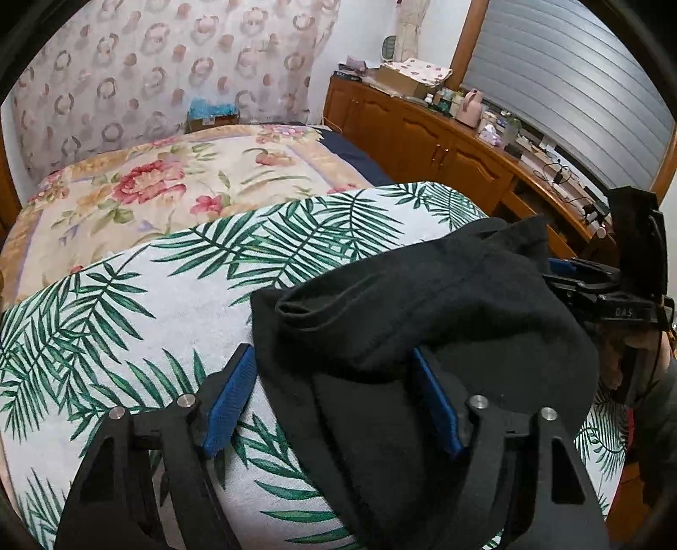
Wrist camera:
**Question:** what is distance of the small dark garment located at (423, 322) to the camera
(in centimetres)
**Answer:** around 11 centimetres

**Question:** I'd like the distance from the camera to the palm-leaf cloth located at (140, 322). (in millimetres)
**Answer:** around 111 millimetres

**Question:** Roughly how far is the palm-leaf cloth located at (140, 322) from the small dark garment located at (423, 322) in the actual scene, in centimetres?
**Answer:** around 14 centimetres

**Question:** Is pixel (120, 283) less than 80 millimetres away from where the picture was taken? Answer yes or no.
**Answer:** no

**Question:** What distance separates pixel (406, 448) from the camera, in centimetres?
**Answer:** around 9 centimetres

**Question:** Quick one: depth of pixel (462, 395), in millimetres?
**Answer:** around 77 millimetres

